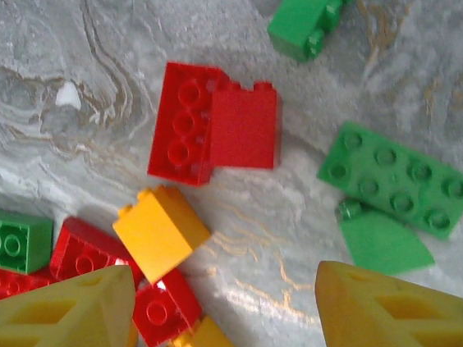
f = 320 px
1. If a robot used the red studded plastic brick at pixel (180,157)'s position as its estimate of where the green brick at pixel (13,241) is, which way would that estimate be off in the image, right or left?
right
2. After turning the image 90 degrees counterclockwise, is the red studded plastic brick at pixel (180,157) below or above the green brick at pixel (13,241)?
above
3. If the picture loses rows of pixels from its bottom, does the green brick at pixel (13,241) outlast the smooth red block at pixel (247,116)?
no
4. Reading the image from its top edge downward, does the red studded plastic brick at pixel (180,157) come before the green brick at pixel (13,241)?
yes
